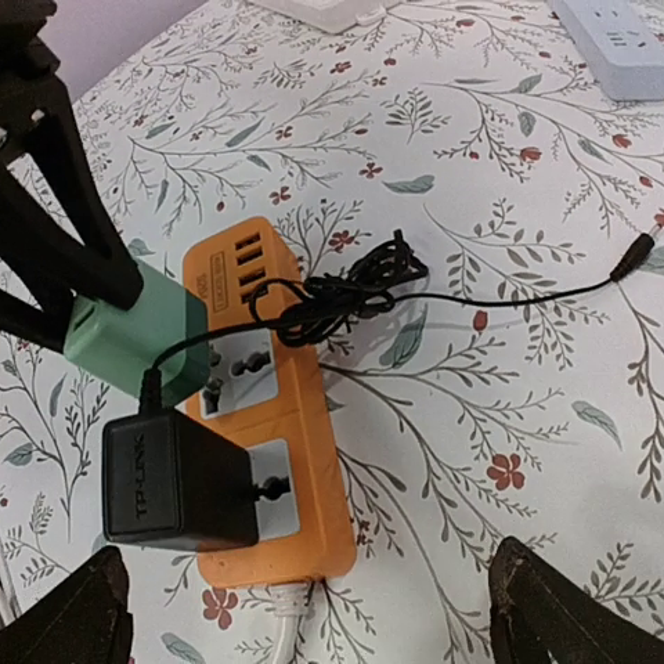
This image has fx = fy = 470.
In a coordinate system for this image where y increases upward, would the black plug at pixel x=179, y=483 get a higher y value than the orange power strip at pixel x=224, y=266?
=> no
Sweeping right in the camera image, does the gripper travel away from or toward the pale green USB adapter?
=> away from
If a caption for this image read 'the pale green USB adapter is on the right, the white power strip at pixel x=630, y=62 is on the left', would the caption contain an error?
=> yes
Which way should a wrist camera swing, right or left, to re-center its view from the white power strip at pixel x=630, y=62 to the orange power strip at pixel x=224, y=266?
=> left
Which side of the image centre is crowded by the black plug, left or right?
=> left
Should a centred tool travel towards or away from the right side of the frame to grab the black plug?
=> away from
